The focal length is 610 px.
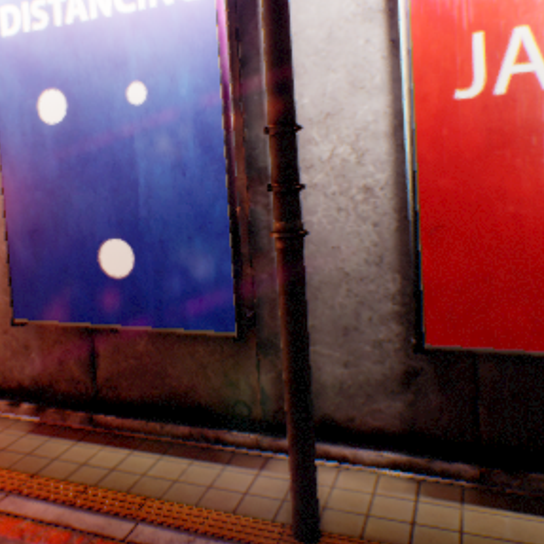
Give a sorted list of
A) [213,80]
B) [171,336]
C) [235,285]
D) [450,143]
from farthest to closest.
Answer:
1. [171,336]
2. [235,285]
3. [213,80]
4. [450,143]

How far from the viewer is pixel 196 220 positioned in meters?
5.59

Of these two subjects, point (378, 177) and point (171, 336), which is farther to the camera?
point (171, 336)

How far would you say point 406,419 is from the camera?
6.11 metres

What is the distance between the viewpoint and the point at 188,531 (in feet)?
16.8

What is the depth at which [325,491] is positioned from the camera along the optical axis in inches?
225

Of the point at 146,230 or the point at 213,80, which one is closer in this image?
the point at 213,80

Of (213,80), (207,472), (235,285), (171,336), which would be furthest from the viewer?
(171,336)

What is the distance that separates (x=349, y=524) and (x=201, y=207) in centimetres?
286

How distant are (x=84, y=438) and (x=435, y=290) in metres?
4.07

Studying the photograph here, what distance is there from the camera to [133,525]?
203 inches

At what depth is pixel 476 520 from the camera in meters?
5.34

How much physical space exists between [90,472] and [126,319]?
1.51 meters

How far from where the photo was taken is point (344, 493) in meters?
5.69

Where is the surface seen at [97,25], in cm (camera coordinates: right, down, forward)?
(-170, -241, 549)

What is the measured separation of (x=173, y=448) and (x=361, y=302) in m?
2.47

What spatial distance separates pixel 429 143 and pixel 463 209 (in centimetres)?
57

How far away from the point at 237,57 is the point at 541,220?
3.05 m

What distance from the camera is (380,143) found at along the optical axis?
5655mm

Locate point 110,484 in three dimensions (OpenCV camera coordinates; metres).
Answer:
(-1.54, 1.95, 5.80)

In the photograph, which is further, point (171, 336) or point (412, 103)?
point (171, 336)

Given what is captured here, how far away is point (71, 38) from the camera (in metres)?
5.60

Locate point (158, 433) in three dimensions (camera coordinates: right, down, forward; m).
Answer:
(-1.28, 1.72, 6.79)
